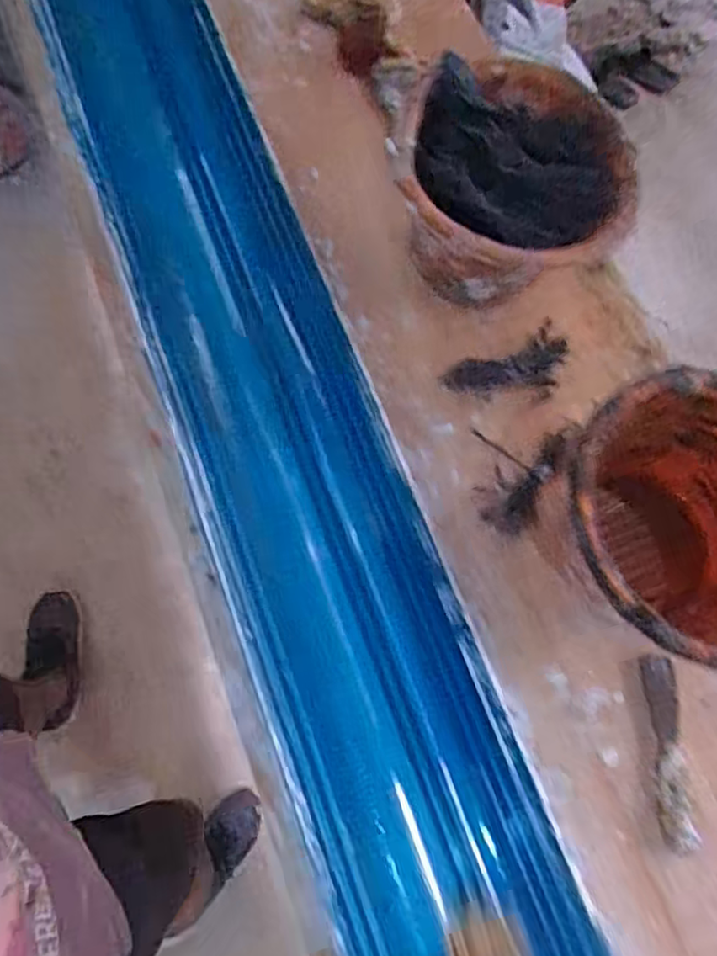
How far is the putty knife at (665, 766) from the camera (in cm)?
61.8
